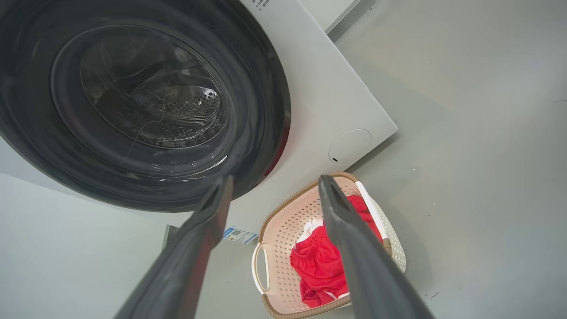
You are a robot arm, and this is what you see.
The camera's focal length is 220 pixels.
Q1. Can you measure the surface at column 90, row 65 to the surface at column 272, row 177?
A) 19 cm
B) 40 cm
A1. B

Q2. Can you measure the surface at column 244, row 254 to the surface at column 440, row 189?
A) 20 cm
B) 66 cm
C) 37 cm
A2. B

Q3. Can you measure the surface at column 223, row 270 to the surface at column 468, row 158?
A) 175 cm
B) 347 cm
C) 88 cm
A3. C

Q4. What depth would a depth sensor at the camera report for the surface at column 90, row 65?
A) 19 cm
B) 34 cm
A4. B

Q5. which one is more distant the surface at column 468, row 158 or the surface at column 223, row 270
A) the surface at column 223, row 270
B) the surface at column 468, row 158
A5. A

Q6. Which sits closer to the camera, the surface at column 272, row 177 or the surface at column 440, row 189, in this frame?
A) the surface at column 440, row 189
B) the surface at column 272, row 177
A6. A

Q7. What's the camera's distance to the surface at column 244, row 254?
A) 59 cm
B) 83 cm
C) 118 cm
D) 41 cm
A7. B

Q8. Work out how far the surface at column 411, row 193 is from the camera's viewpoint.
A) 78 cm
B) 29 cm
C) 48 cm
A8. C

